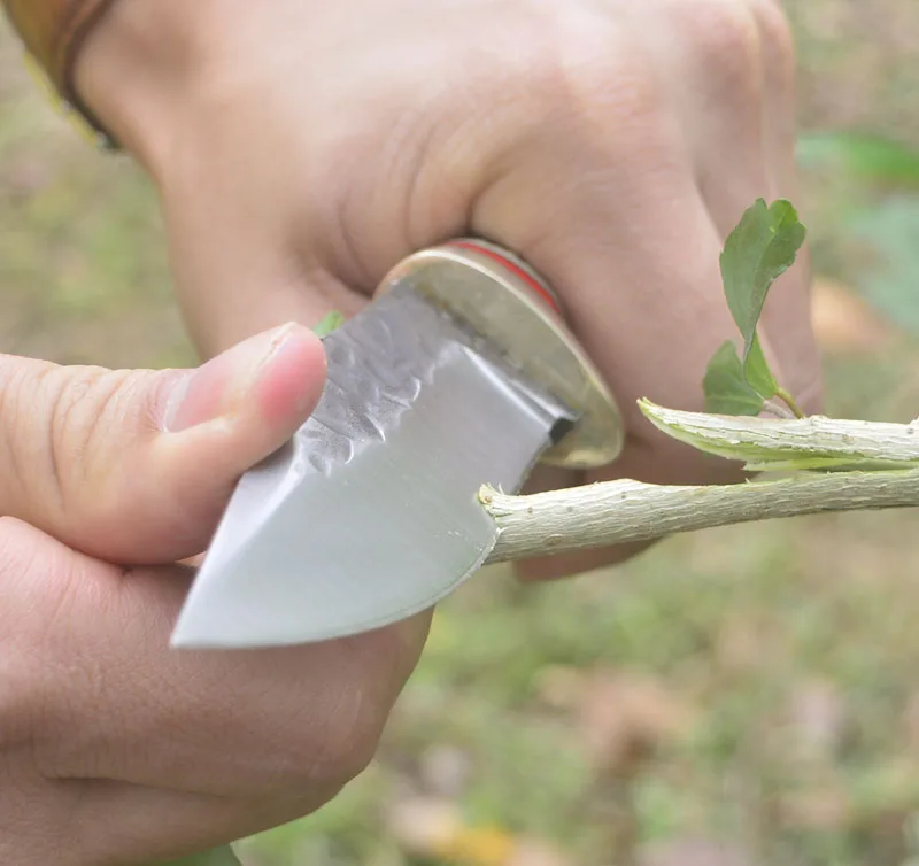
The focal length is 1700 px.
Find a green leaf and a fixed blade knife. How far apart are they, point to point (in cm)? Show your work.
Green leaf: pixel (758, 262), depth ≈ 24.7 cm
Fixed blade knife: pixel (403, 456), depth ≈ 25.7 cm
Gap in the image plane ≈ 5.9 cm
Depth gap = 25.7 - 24.7 = 1.0 cm
Straight-line distance = √(gap in the image plane² + depth gap²) = √(5.9² + 1.0²) = 6.0 cm
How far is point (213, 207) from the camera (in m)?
0.340
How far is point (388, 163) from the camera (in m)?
0.317
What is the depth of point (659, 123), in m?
0.311
